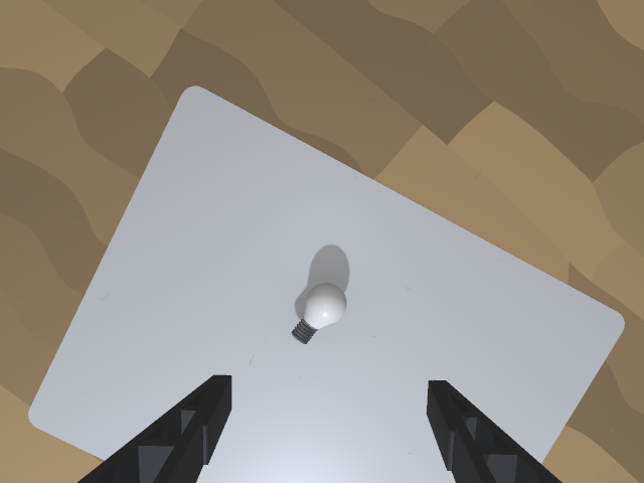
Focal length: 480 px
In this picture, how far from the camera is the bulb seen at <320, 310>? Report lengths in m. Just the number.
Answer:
0.314
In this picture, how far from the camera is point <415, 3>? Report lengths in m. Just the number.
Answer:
0.317
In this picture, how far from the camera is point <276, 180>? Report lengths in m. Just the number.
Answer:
0.332
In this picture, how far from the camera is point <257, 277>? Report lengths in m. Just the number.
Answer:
0.340
